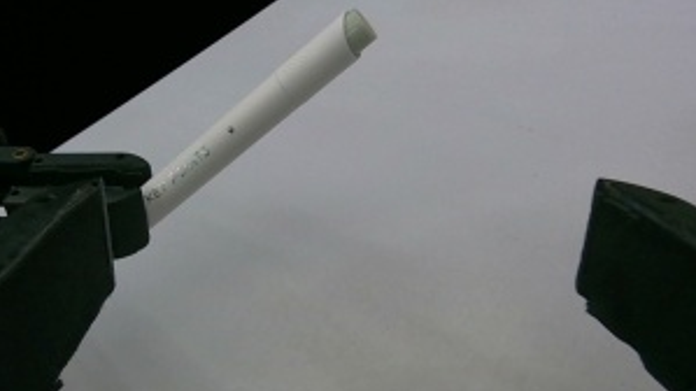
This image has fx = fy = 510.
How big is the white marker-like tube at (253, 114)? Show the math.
Real span ≈ 8.7 cm
Opposite edges: (146, 203), (367, 22)
Span in pixels = √((367 - 146)² + (203 - 22)²) = 286 px
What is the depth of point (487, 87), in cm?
33.1
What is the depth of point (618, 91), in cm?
28.4
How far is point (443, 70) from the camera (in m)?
0.365
